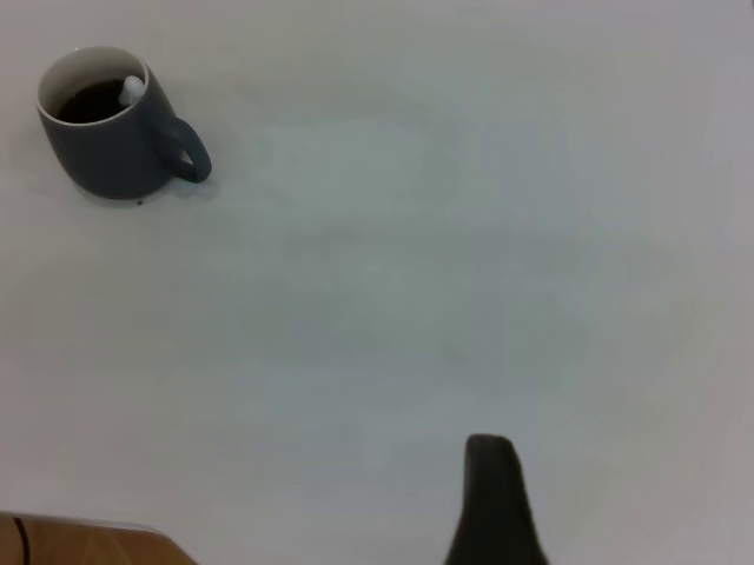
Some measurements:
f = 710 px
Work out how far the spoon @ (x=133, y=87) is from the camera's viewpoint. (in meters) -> 0.523 m
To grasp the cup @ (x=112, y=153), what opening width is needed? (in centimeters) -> 9.5 cm
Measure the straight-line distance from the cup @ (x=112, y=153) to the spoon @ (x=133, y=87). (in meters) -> 0.050 m
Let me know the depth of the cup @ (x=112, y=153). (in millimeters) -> 523 mm
